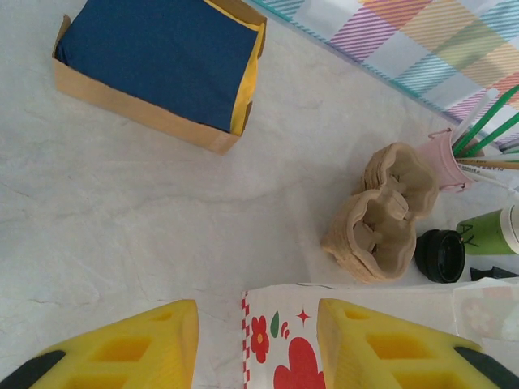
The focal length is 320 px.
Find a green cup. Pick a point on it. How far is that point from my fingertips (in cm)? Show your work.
Where the fingertips would meet: pixel (257, 315), depth: about 9.3 cm
Green cup: pixel (489, 234), depth: about 54.0 cm
Ahead = object depth - fingertip depth = 54.0 - 9.3 = 44.7 cm
Right of the fingertips: about 40.1 cm
Down from the fingertips: about 3.2 cm
Straight-line distance = sqrt(ahead^2 + right^2 + down^2) = sqrt(44.7^2 + 40.1^2 + 3.2^2) = 60.1 cm
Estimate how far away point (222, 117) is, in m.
0.39
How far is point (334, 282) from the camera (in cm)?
45.3
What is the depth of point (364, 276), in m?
0.40
